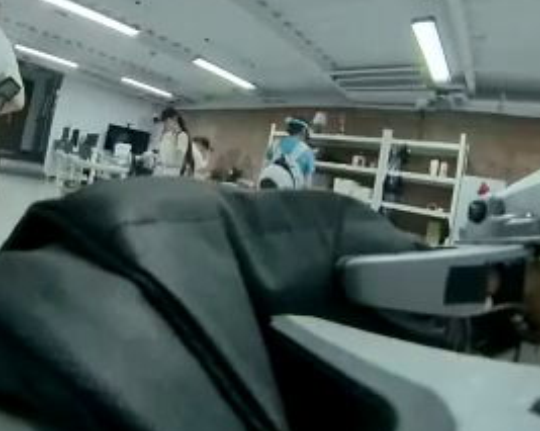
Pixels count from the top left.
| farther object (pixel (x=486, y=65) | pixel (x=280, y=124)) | Pixel (x=280, y=124). |
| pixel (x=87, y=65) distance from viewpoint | 4.05 m. |
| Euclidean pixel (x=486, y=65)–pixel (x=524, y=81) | 0.71 m. |
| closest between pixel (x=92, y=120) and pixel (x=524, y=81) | Pixel (x=524, y=81). |
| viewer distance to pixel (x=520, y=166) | 3.35 m. |
